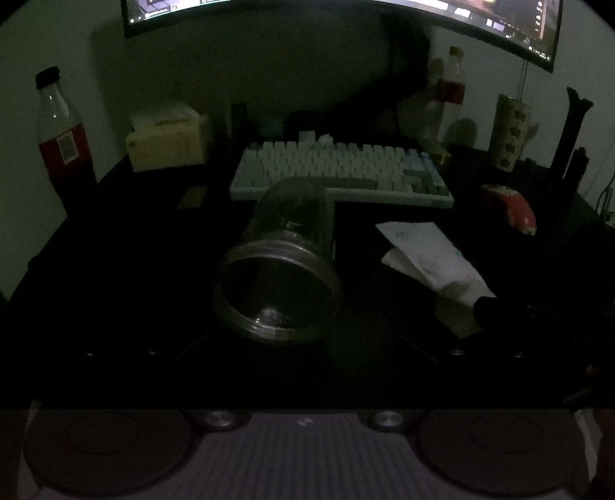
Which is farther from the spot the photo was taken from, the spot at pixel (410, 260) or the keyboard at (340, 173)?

The keyboard at (340, 173)

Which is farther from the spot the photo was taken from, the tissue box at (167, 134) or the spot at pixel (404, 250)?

The tissue box at (167, 134)

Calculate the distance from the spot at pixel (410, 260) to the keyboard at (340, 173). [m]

Around 0.165 m

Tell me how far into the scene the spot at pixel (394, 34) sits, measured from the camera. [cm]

Around 40.7 cm

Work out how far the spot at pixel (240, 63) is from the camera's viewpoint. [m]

Around 0.472 m

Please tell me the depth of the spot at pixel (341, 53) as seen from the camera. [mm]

Around 459 mm

